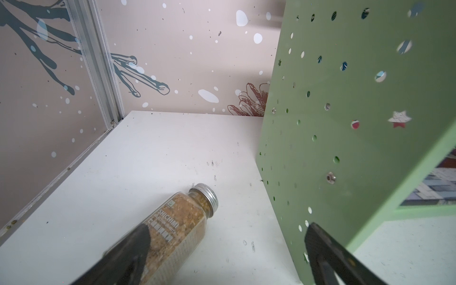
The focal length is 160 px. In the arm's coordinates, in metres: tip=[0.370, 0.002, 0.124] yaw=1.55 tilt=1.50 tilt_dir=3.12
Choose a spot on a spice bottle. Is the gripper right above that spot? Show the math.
Spice bottle: pixel (182, 221)
Spot straight below the gripper: below the image
Error right in the image ~ -0.040 m
Error up in the image ~ 0.046 m
Image right, in the arm's axes = (cos(yaw), sin(yaw)) = (cos(1.55), sin(1.55)) = (0.021, 1.000)
Image up, in the arm's axes = (-sin(yaw), cos(yaw)) = (-1.000, 0.021)
Move = error right * image right + error up * image up = -0.040 * (0.021, 1.000) + 0.046 * (-1.000, 0.021) = (-0.047, -0.039) m
Target = tip + move = (0.370, 0.002) + (-0.047, -0.039) = (0.323, -0.037) m
Distance to move = sqrt((-0.047)**2 + (-0.039)**2) = 0.061 m
Lined up (within 0.02 m)? 0.061 >= 0.02, so no
